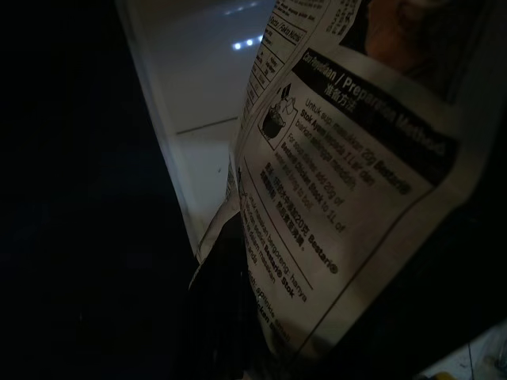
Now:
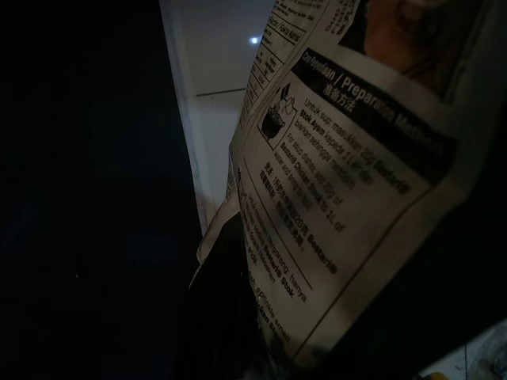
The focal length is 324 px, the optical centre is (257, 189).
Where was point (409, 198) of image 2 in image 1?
on the gripper
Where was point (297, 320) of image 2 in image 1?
moved
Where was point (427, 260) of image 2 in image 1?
on the gripper
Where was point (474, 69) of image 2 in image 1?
on the gripper
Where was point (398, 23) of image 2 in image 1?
on the gripper
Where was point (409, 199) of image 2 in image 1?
on the gripper
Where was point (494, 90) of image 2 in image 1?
on the gripper
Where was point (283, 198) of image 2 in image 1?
on the gripper
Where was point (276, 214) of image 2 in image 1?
on the gripper
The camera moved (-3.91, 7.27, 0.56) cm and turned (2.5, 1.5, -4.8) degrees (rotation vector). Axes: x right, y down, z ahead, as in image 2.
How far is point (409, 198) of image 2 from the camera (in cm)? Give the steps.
In image 1: it moves with the camera, so can't triangulate
Depth ≈ 6.6 cm
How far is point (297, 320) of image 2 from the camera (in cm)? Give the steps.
In image 1: it moved, so can't triangulate
Depth ≈ 6.4 cm
